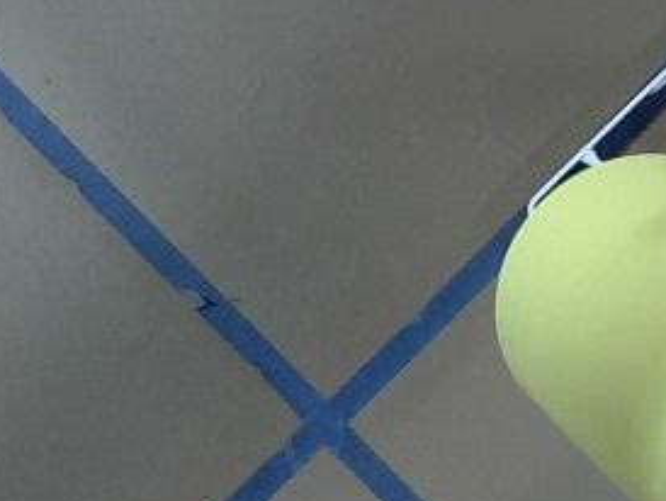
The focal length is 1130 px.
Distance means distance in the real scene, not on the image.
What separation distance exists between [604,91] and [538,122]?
24 millimetres

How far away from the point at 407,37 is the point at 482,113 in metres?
0.035

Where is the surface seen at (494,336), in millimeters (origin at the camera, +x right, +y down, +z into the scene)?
(53, 29, 371)

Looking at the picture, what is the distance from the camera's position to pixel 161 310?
0.389m

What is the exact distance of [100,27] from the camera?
0.389 metres

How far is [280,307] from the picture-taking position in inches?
15.07

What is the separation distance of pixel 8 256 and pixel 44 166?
33mm

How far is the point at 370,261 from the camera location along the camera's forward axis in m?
0.377

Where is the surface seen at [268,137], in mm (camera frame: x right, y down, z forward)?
(-21, -38, 381)

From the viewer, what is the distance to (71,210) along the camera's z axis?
393 mm

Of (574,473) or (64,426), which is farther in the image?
(64,426)

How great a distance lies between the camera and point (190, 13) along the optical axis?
0.384m

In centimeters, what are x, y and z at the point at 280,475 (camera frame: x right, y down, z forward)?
(-1.7, 7.5, 38.5)

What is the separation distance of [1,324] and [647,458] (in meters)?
0.252

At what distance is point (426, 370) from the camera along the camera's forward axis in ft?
1.233

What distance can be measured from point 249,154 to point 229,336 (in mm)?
61

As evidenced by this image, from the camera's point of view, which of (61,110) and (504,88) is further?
(61,110)

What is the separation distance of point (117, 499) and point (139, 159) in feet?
0.374

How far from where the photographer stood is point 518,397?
0.371 metres

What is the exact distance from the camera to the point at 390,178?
375mm
